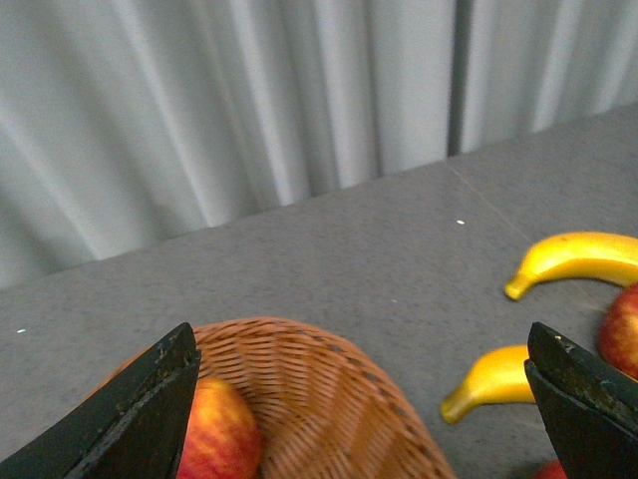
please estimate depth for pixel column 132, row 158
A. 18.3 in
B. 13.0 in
A
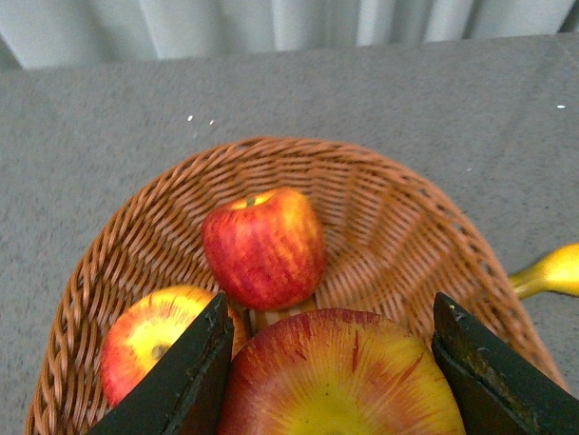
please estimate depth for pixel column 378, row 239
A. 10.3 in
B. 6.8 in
A
